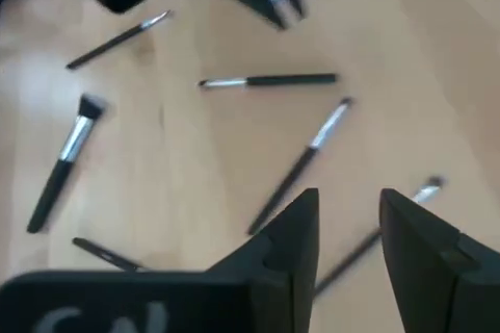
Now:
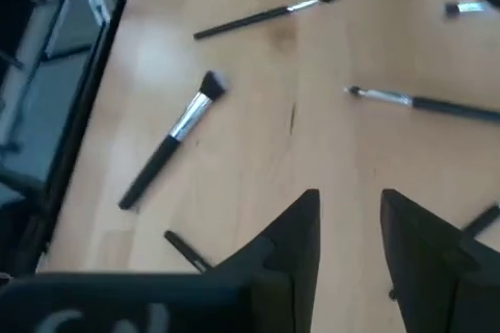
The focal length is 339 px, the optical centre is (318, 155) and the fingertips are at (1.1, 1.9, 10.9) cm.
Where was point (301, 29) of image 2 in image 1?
[156, 42]
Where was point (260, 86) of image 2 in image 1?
[131, 99]
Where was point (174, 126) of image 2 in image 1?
[62, 150]
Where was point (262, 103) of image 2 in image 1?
[135, 113]
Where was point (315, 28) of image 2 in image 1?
[167, 39]
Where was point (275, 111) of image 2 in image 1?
[148, 117]
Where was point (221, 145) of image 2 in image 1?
[108, 156]
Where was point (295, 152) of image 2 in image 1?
[168, 147]
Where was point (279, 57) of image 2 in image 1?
[143, 69]
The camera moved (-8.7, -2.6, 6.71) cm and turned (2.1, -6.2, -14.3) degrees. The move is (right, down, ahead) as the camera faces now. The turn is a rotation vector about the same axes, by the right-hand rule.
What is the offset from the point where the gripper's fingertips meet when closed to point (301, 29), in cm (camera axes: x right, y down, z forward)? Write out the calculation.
In image 1: (156, 42)
Lens distortion: small
Without the rotation = (156, 42) rotated by (-2.1, 6.2, 14.3) degrees = (230, 30)
Shift in x = 230 - 301 = -71 px
Pixels from centre = 230 - 318 = -88 px
Depth = (focal length * move right - pixels from centre * move ahead) / shift = (339 * (-8.7) - (-88) * 6.71) / (-71) = (-2949.3 - (-590.48)) / (-71) = -2358.82 / (-71) = 33.2 cm
Right of the camera = (x - centre x) * depth / focal length = (301 - 318) * 33.2 / 339 = -1.7 cm
Down from the camera = (y - centre y) * depth / focal length = (29 - 155) * 33.2 / 339 = -12.3 cm
Offset = (right, down, depth) - fingertips = (-1.7, -12.3, 33.2) - (1.1, 1.9, 10.9) = (-2.8, -14.2, 22.3) cm
Between the fingers? no
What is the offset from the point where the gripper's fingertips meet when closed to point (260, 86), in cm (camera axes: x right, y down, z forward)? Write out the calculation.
In image 1: (131, 99)
Lens distortion: small
Without the rotation = (131, 99) rotated by (-2.1, 6.2, 14.3) degrees = (194, 76)
Shift in x = 194 - 260 = -66 px
Pixels from centre = 194 - 318 = -124 px
Depth = (focal length * move right - pixels from centre * move ahead) / shift = (339 * (-8.7) - (-124) * 6.71) / (-66) = (-2949.3 - (-832.04)) / (-66) = -2117.26 / (-66) = 32.1 cm
Right of the camera = (x - centre x) * depth / focal length = (260 - 318) * 32.1 / 339 = -5.5 cm
Down from the camera = (y - centre y) * depth / focal length = (86 - 155) * 32.1 / 339 = -6.5 cm
Offset = (right, down, depth) - fingertips = (-5.5, -6.5, 32.1) - (1.1, 1.9, 10.9) = (-6.6, -8.4, 21.2) cm
Between the fingers? no
